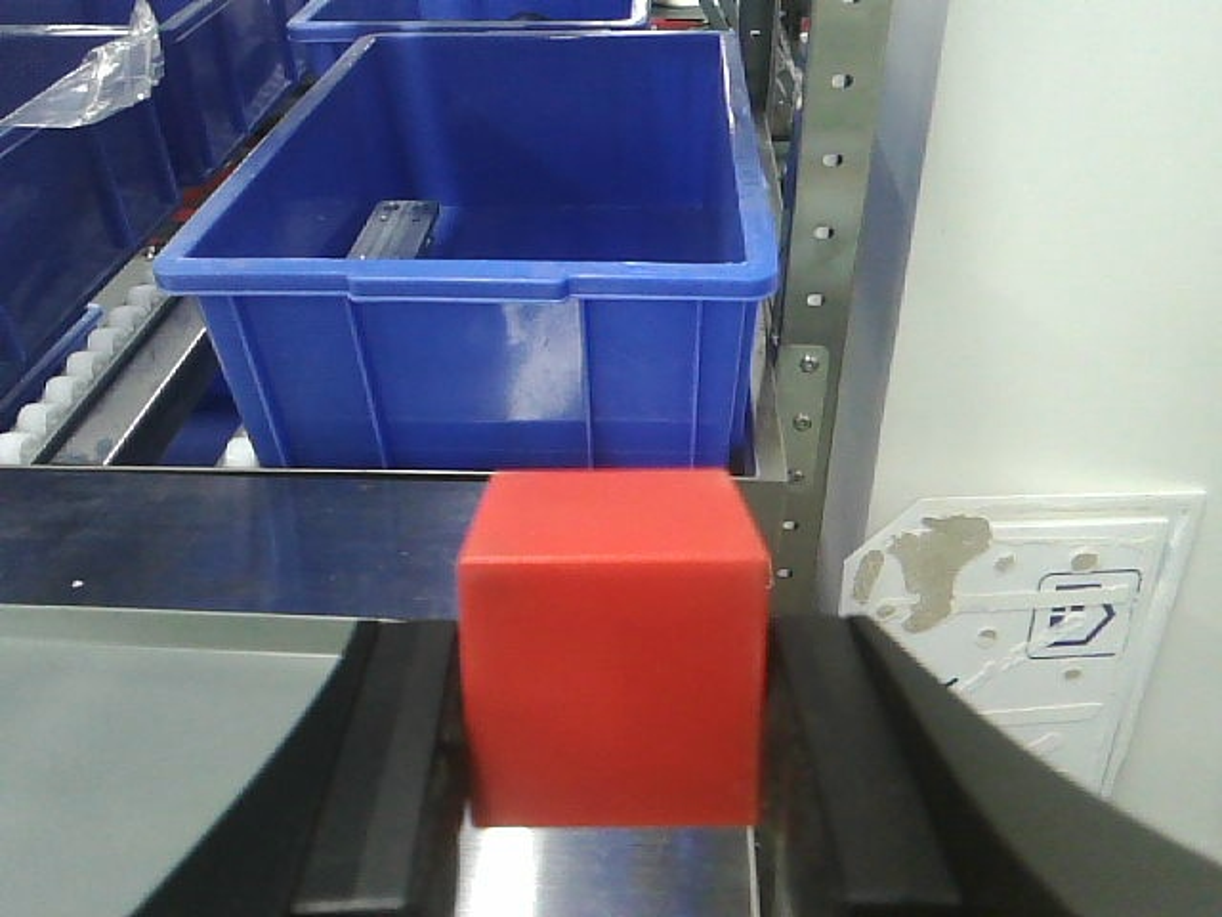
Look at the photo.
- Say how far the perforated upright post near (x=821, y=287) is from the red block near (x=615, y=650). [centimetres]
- approximately 60.1 cm
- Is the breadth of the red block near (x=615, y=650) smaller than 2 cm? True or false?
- false
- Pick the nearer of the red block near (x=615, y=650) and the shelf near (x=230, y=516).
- the red block
